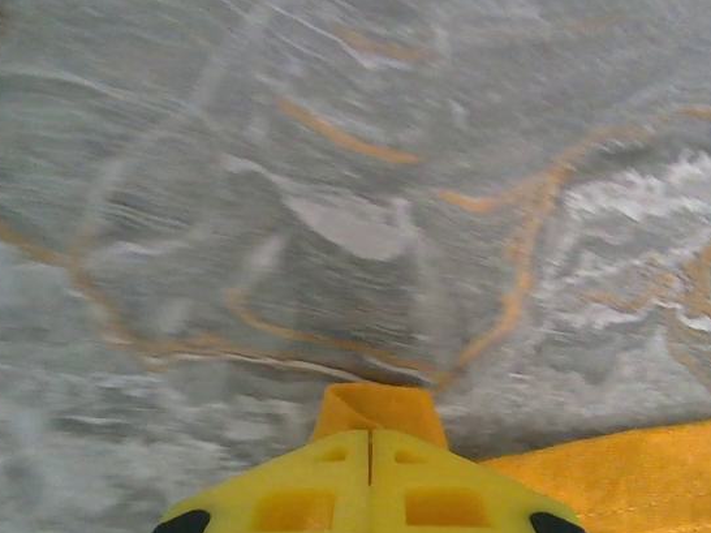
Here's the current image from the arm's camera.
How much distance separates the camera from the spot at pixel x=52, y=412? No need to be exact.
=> Approximately 108 millimeters
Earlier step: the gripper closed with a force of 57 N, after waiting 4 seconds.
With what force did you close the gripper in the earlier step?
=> 57 N
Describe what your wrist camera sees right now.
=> A grey stone-like surface with white patches and rusty orange veins fills most of the view. At the bottom are yellow gripper fingers with black parts at their sides. Yellow-orange fabric lies by the fingers and stretches off to the lower right.
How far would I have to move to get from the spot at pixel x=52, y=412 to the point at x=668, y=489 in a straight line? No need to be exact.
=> Approximately 132 millimeters
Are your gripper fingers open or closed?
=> Closed or nearly closed
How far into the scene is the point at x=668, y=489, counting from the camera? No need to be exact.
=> Approximately 108 millimeters
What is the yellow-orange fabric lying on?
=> A grey, veined stone-like surface
